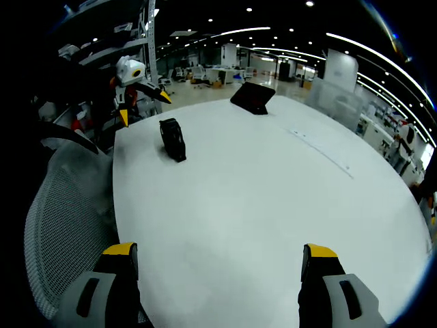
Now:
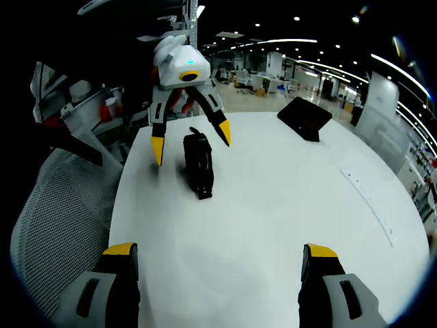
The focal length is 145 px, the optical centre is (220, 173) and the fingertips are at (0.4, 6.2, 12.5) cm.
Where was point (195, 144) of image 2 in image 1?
[168, 124]
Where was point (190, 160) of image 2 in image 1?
[166, 136]
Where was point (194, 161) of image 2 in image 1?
[169, 135]
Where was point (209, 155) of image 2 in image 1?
[179, 130]
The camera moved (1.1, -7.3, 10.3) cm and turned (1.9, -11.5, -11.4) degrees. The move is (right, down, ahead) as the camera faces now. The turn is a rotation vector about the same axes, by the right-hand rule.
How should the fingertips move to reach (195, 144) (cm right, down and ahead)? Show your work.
Same point in image 1: (168, 124)
Lens distortion: too large to triangulate
Depth ≈ 24.0 cm
Right of the camera ≈ -4.2 cm
Down from the camera ≈ -5.0 cm
From the fingertips = (right, down, depth) - fingertips = (-4.2, -5.0, 24.0) - (0.4, 6.2, 12.5) = (-4.6, -11.2, 11.5) cm
Between the fingers? no
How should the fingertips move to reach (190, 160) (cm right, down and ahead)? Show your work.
Same point in image 1: (166, 136)
Lens distortion: too large to triangulate
Depth ≈ 24.5 cm
Right of the camera ≈ -5.2 cm
Down from the camera ≈ -2.3 cm
From the fingertips = (right, down, depth) - fingertips = (-5.2, -2.3, 24.5) - (0.4, 6.2, 12.5) = (-5.6, -8.5, 12.0) cm
Between the fingers? no
